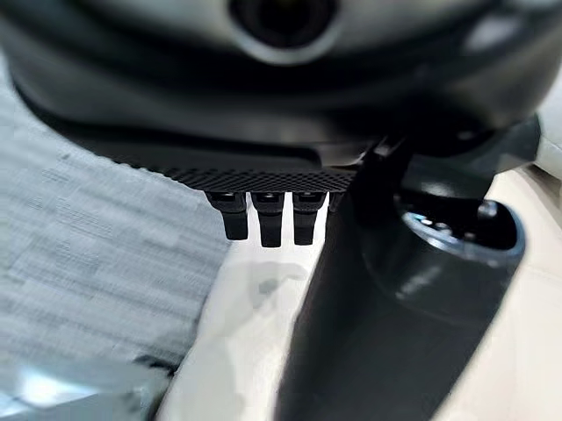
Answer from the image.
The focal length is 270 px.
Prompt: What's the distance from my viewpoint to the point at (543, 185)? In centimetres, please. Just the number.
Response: 36.8

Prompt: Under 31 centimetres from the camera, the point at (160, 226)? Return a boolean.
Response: false

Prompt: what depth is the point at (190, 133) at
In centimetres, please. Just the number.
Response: 6.0

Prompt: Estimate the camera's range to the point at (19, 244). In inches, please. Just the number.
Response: 25.9

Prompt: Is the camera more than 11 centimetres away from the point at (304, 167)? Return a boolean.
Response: false

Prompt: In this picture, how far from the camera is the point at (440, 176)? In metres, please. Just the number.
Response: 0.060

